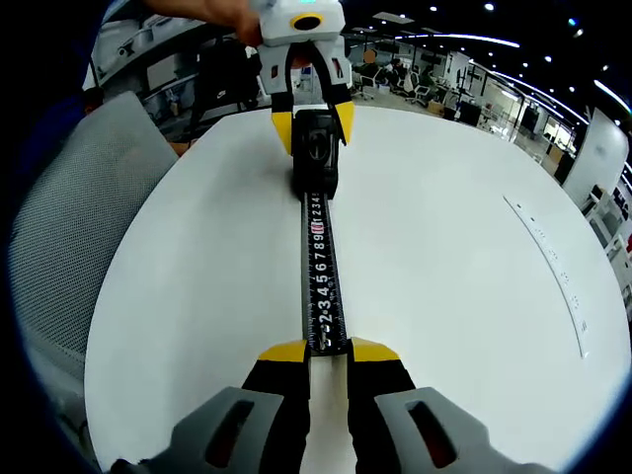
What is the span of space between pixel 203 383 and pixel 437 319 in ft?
0.586

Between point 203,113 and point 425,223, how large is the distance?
1189mm

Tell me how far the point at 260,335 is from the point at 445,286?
15.3 cm

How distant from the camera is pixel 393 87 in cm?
441.4

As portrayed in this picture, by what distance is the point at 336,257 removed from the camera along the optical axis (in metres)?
0.175

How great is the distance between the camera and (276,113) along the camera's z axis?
17.6 cm

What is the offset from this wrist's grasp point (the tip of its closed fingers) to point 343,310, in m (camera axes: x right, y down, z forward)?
(0.008, -0.018, 0.006)

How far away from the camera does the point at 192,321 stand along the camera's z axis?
13.2 centimetres

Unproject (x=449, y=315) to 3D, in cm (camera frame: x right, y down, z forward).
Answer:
(10.0, 5.8, 13.9)

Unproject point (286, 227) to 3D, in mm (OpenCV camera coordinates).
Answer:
(-36, -14, 196)

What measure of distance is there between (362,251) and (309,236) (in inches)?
1.88

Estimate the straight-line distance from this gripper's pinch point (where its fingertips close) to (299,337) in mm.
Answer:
22

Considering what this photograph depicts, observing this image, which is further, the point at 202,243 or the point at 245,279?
the point at 202,243

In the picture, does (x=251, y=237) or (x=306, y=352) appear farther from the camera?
(x=251, y=237)

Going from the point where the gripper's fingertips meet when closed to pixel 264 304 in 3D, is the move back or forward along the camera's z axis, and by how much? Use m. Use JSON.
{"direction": "forward", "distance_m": 0.021}

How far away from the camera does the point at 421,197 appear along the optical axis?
0.232 metres

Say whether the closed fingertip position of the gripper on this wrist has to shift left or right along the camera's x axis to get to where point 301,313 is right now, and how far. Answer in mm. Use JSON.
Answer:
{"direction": "left", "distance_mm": 20}

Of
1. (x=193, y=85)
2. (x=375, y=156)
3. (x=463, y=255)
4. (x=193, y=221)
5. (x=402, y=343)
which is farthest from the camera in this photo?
(x=193, y=85)

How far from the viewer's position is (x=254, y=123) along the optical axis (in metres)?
0.409

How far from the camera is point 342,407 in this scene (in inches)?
3.92

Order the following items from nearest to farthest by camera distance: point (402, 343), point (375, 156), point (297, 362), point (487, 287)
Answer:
point (297, 362), point (402, 343), point (487, 287), point (375, 156)

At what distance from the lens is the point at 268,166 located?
10.63 inches

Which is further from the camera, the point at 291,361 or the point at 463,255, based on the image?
the point at 463,255

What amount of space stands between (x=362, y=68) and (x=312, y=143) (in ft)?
17.053

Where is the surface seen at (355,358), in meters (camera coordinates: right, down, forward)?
(0.015, 0.054, 0.086)

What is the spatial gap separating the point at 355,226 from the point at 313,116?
0.384 ft

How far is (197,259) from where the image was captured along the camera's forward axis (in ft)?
0.556
